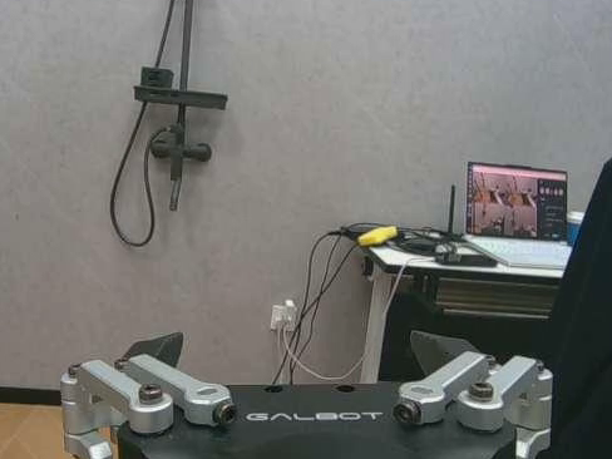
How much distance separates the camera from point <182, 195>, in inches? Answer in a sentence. From the viewpoint of this photo, point <182, 195> is 63.0 inches away.
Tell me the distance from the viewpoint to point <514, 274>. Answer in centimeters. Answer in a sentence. The camera sees point <514, 274> at a depth of 124.5 centimeters.
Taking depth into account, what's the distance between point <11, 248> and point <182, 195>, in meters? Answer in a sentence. The vector from point <11, 248> to point <182, 195> has a length of 0.590 meters.
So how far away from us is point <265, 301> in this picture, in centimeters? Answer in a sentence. The camera is separated from point <265, 301> by 170.2 centimeters.
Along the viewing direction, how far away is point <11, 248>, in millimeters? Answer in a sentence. The distance from the camera to point <11, 248> is 1560 millimeters.
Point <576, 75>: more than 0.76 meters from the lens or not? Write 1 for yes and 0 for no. 1
